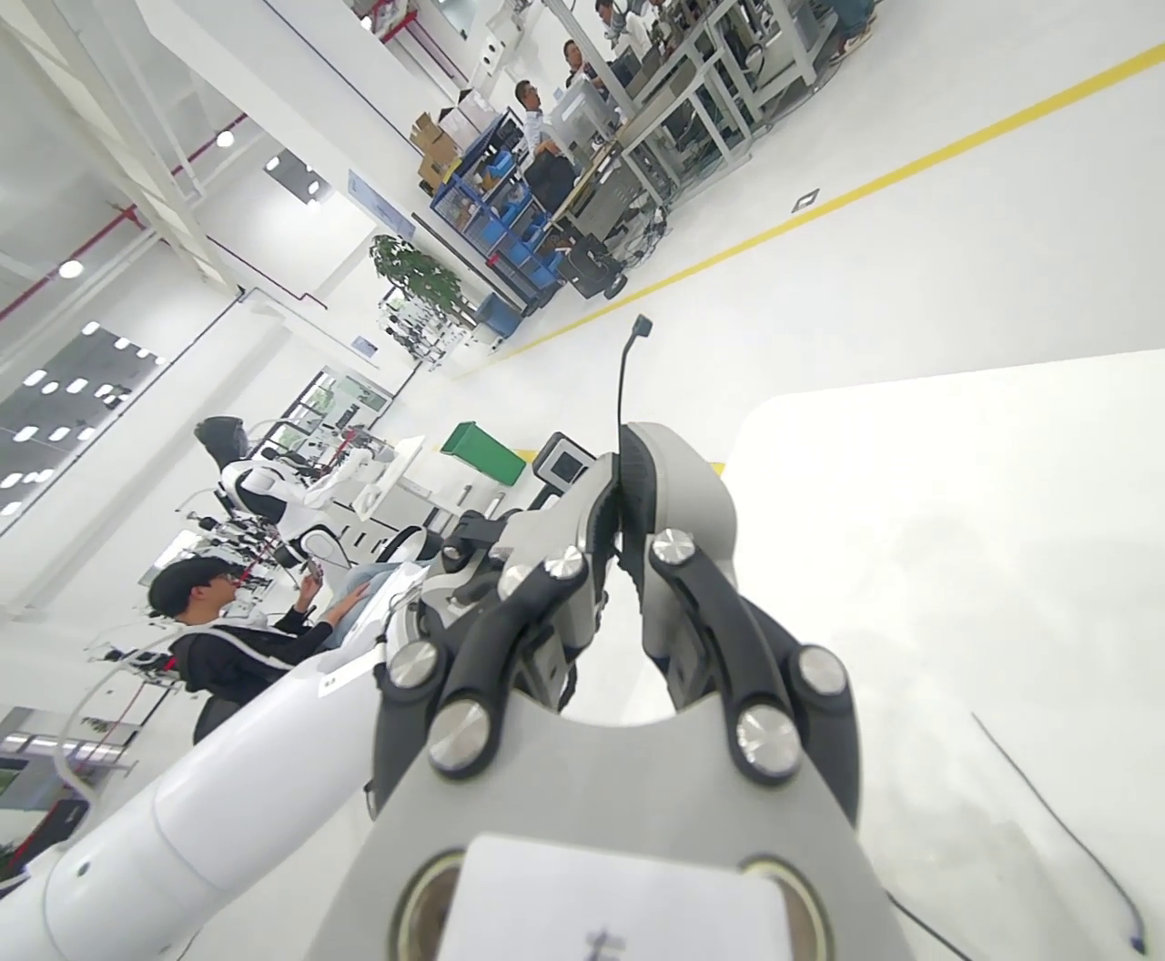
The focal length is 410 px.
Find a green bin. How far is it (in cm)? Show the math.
Location: (471, 445)
Endpoints: (451, 434), (521, 470)
Span in the image = √((521 − 451)² + (470 − 434)²) = 79 px
True span ≈ 48.4 cm
Depth = focal length × true span / span in the image = 410 × 48.4 / 79 = 251.2 cm
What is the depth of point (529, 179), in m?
3.78
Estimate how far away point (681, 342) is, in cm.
225.0
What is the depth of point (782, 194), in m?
2.41
